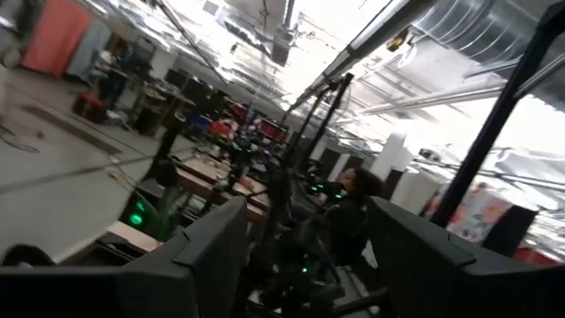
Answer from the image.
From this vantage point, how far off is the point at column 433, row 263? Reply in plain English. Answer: That's 0.07 m.
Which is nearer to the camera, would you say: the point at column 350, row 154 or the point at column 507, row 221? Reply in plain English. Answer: Going with the point at column 507, row 221.
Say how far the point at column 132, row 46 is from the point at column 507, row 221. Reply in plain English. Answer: I get 6.07 m.
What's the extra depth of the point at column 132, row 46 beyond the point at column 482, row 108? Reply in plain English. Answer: It's 1.53 m farther away.
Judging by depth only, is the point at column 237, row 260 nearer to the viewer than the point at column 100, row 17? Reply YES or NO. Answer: YES
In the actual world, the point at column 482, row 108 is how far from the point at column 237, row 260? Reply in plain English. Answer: Close to 4.51 m.
